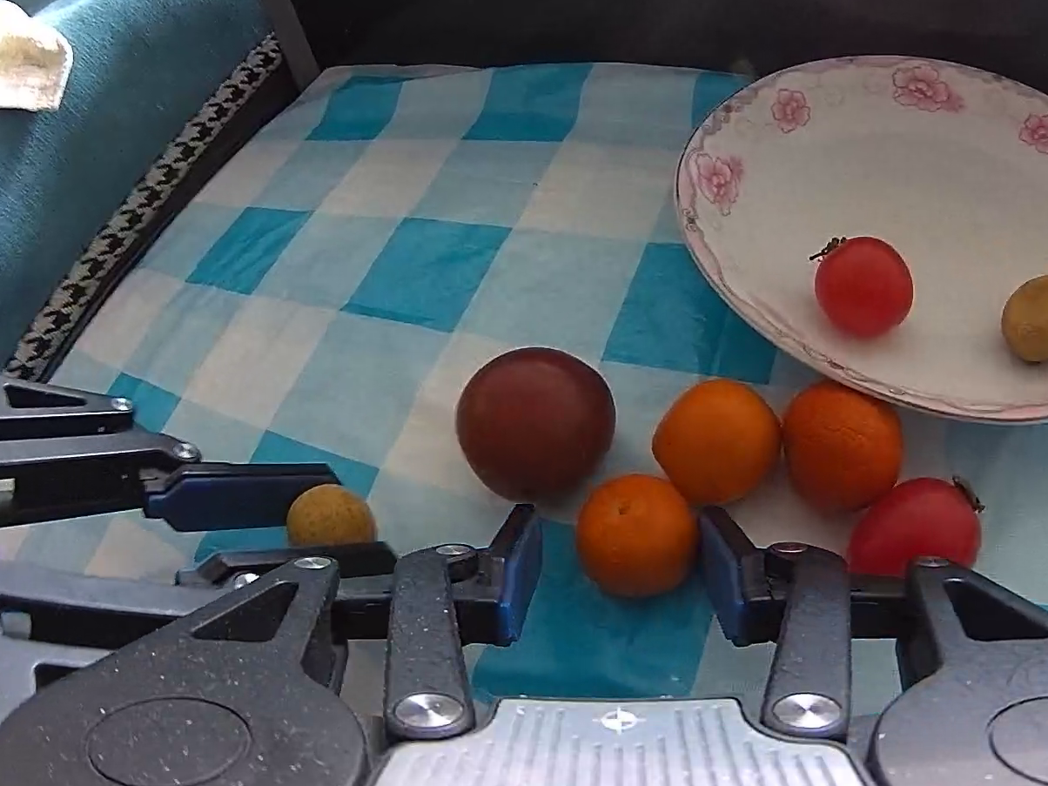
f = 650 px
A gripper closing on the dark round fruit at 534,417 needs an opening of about 4.1 centimeters.
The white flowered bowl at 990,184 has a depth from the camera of 20.9 centimeters.
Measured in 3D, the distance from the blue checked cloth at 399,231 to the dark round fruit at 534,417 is 14.2 centimeters.
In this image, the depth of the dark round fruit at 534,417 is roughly 15.6 centimeters.
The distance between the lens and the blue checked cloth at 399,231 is 25.7 centimeters.
